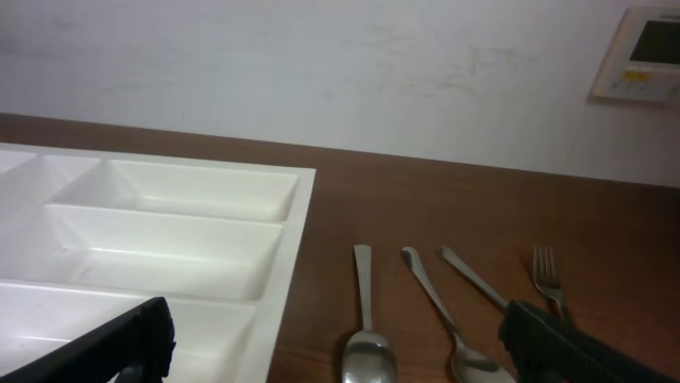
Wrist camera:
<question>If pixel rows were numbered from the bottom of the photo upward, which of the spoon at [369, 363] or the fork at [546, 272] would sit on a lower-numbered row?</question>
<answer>the spoon</answer>
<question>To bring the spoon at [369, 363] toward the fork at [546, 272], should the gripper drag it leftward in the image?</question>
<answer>no</answer>
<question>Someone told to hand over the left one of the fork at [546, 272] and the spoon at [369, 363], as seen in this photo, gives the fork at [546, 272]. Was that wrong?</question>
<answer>yes</answer>
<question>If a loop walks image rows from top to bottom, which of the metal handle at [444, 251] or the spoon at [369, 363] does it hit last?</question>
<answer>the spoon</answer>
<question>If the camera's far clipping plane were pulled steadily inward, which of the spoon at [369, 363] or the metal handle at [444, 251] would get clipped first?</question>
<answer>the metal handle</answer>
